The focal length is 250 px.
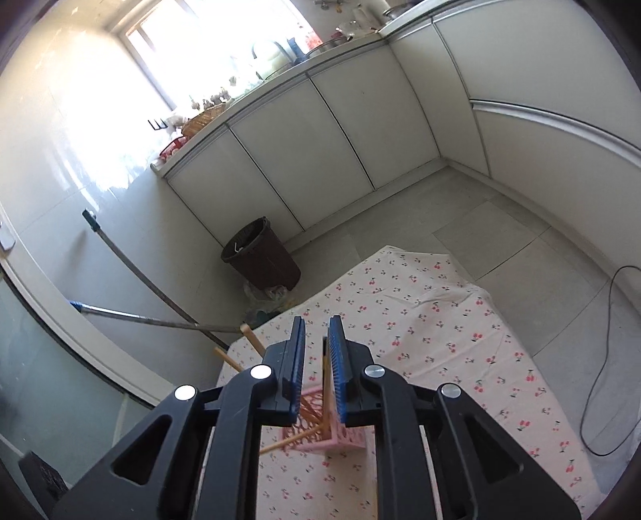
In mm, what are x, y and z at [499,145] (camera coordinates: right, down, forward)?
(607, -393, 578)

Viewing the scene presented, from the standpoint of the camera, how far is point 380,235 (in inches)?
40.83

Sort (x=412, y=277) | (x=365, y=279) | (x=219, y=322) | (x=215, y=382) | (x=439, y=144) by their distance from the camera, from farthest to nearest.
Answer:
(x=439, y=144) > (x=219, y=322) > (x=215, y=382) > (x=365, y=279) > (x=412, y=277)

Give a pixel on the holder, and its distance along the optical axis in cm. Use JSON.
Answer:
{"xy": [318, 436], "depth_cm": 23.2}

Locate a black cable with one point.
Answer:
[605,361]

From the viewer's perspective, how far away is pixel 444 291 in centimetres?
37.4

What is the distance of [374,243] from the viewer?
40.17 inches

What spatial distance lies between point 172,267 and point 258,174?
1.803 feet

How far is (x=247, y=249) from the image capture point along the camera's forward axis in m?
0.921

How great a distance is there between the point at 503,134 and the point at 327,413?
2.817 feet

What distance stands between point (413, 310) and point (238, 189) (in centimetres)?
95.4

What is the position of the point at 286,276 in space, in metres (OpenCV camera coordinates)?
(-0.127, 0.050, 1.058)

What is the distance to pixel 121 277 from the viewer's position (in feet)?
1.888

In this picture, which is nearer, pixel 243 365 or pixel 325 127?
pixel 243 365

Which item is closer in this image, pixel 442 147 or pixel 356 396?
pixel 356 396

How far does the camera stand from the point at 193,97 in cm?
123.4

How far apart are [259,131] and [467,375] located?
3.529 feet

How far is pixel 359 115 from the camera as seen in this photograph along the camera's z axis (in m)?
0.926

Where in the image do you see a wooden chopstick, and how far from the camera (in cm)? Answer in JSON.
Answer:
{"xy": [327, 392], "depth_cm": 25.3}

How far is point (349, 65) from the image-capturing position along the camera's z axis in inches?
31.08
